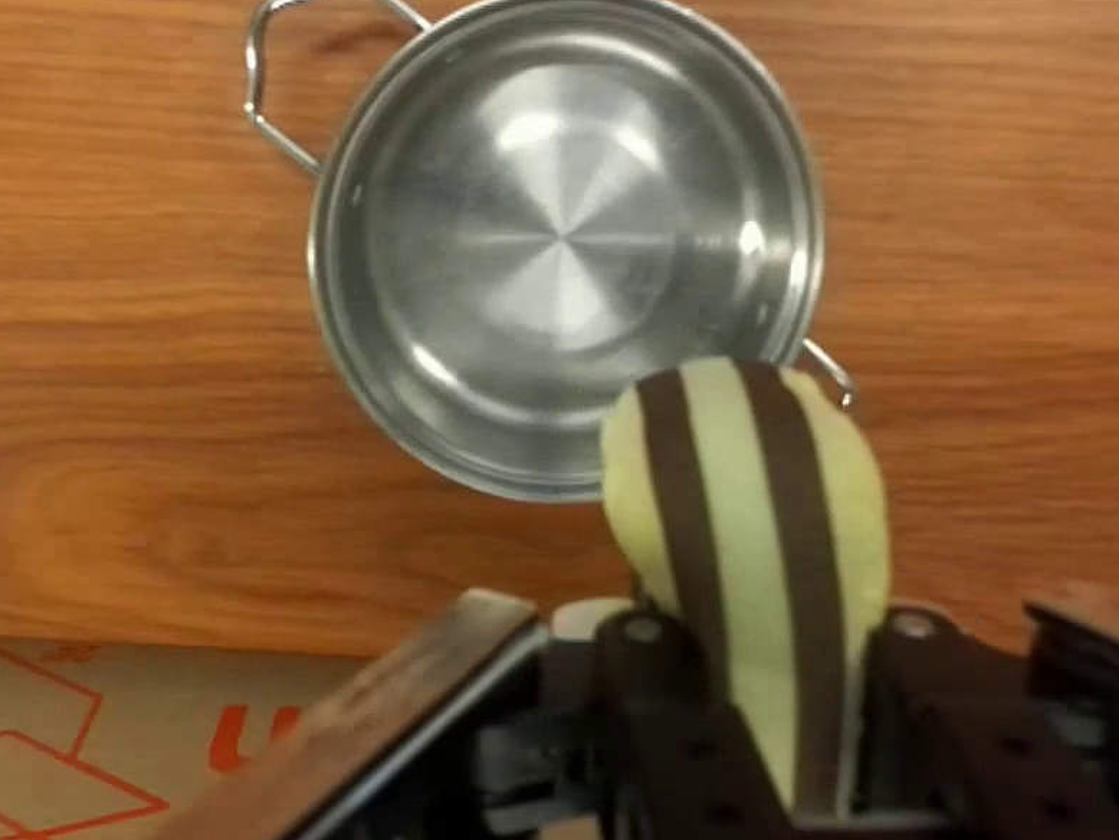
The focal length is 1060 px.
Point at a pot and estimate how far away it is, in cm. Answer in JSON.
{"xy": [560, 245], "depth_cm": 23.0}
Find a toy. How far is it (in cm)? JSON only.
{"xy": [747, 531], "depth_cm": 13.3}
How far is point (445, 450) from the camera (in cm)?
23.2
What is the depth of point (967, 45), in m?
0.225
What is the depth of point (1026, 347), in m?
0.249
